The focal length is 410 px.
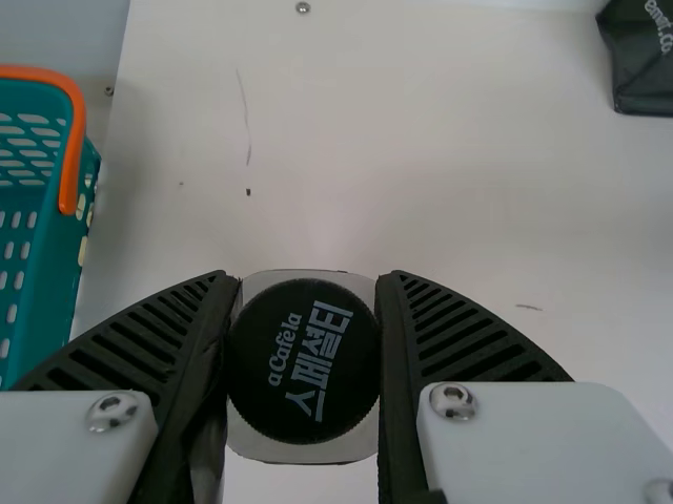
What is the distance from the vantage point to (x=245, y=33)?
0.399 meters

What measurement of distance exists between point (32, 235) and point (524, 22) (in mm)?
595

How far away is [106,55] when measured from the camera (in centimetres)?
48.7

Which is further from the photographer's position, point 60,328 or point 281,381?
point 60,328

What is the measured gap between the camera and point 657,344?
345 millimetres

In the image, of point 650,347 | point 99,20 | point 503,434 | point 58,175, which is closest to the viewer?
point 503,434

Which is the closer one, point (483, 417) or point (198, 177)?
point (483, 417)

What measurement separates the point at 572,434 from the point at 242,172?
33.3 cm

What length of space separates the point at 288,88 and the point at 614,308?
13.85 inches

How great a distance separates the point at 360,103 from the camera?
1.272 feet

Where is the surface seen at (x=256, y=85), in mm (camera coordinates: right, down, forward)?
(-76, -150, 384)

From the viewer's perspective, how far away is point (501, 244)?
1.180 ft

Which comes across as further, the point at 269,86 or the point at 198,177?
the point at 269,86

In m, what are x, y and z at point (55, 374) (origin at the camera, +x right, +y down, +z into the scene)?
(-0.054, 0.025, 0.078)

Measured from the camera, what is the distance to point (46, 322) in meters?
0.272

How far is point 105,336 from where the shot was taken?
8.7cm

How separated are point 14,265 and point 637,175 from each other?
664 mm

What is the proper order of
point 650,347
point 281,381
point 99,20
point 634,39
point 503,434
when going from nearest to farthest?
point 503,434, point 281,381, point 650,347, point 634,39, point 99,20

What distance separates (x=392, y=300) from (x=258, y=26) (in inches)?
15.22

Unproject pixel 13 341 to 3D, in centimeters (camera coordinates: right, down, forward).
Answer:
(-19.3, 5.8, 24.3)

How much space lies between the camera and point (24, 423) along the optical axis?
0.206ft

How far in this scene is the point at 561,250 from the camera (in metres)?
0.362

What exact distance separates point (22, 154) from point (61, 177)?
0.193 metres
